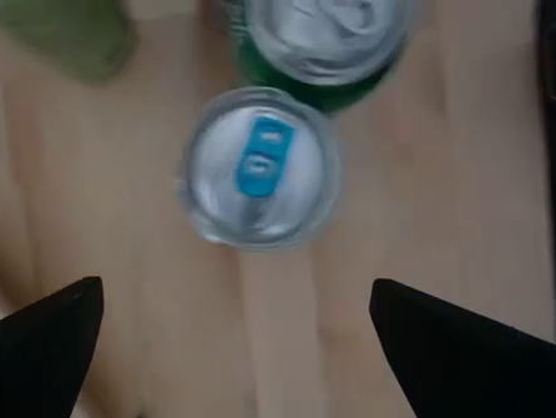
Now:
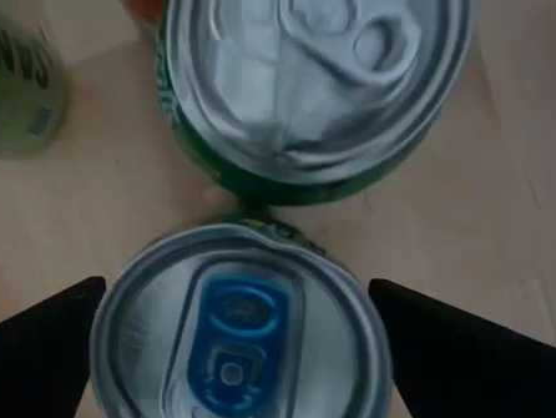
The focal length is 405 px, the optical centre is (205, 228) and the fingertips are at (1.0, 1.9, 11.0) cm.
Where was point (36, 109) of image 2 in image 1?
[115, 42]
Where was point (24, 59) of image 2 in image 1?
[114, 1]
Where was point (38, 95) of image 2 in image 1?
[119, 31]
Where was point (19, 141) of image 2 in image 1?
[95, 64]
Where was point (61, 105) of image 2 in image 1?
[128, 49]
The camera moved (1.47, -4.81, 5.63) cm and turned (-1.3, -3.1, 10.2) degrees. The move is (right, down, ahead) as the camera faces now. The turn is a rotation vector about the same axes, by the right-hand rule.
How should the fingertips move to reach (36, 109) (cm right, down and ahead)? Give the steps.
In image 1: (115, 42)
Lens distortion: small
Corrected for the turn = (115, 42) rotated by (1.3, 3.1, -10.2) degrees = (105, 50)
Disparity in x = 105 - 36 = 69 px
Pixels from centre = 105 - 205 = -100 px
Depth = (focal length × move right - pixels from centre × move ahead) / disparity = (405 × 1.47 - (-100) × 5.63) / 69 = (595.35 - (-563)) / 69 = 1158.35 / 69 = 16.8 cm
Right of the camera = (x - centre x) × depth / focal length = (36 - 205) × 16.8 / 405 = -7.0 cm
Down from the camera = (y - centre y) × depth / focal length = (109 - 228) × 16.8 / 405 = -4.9 cm
From the fingertips = (right, down, depth) - fingertips = (-7.0, -4.9, 16.8) - (1.0, 1.9, 11.0) = (-8.0, -6.8, 5.8) cm
Between the fingers? no
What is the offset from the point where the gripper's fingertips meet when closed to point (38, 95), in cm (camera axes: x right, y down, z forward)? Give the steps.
In image 1: (119, 31)
Lens distortion: small
Corrected for the turn = (119, 31) rotated by (1.3, 3.1, -10.2) degrees = (107, 39)
Disparity in x = 107 - 38 = 69 px
Pixels from centre = 107 - 205 = -98 px
Depth = (focal length × move right - pixels from centre × move ahead) / disparity = (405 × 1.47 - (-98) × 5.63) / 69 = (595.35 - (-551.74)) / 69 = 1147.09 / 69 = 16.6 cm
Right of the camera = (x - centre x) × depth / focal length = (38 - 205) × 16.6 / 405 = -6.8 cm
Down from the camera = (y - centre y) × depth / focal length = (95 - 228) × 16.6 / 405 = -5.5 cm
From the fingertips = (right, down, depth) - fingertips = (-6.8, -5.5, 16.6) - (1.0, 1.9, 11.0) = (-7.8, -7.4, 5.6) cm
Between the fingers? no
